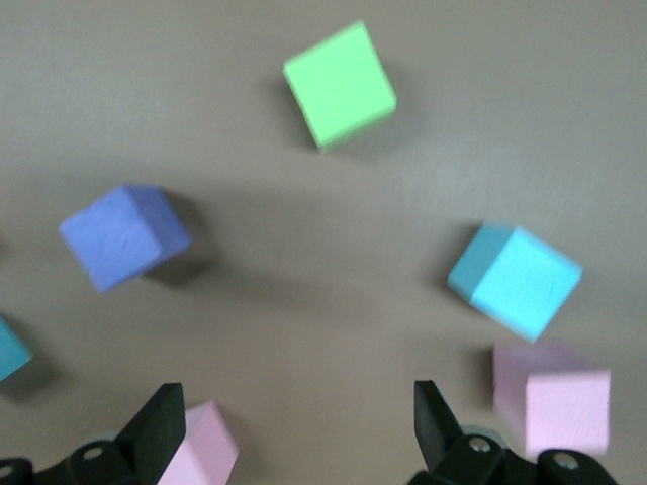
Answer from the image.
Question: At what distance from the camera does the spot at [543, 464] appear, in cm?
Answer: 9.6 centimeters.

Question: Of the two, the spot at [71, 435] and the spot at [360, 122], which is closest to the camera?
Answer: The spot at [360, 122].

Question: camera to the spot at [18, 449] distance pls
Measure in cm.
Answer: 37.8 centimeters.

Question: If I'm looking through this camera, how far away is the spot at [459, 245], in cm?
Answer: 33.4 centimeters.

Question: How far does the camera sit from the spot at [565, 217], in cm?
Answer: 32.8 centimeters.

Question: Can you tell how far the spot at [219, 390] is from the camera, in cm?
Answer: 36.4 centimeters.

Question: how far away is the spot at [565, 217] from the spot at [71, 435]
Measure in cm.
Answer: 49.7 centimeters.

